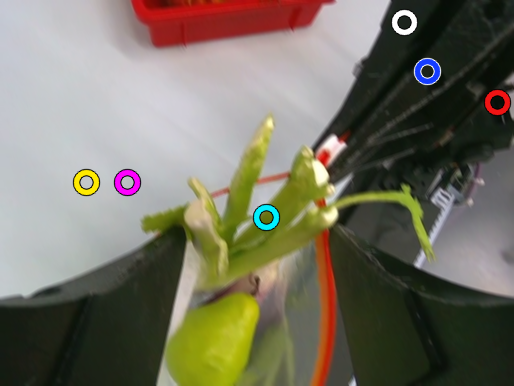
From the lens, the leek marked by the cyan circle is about 17.7 cm away.
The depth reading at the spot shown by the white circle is 15.5 cm.
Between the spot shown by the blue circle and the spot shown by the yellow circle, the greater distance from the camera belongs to the spot shown by the yellow circle.
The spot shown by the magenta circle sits 39.4 cm from the camera.
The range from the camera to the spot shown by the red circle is 36.4 cm.
